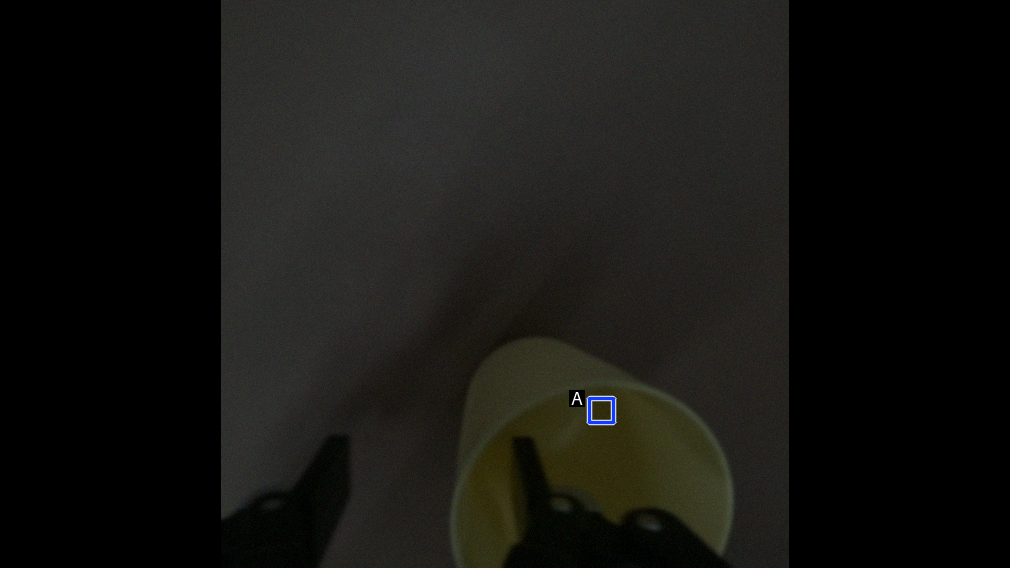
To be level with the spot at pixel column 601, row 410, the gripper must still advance 38 millimeters.
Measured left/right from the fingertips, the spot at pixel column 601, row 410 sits 71 millimeters to the right.
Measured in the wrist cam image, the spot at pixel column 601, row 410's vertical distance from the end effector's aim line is 3 millimeters up.
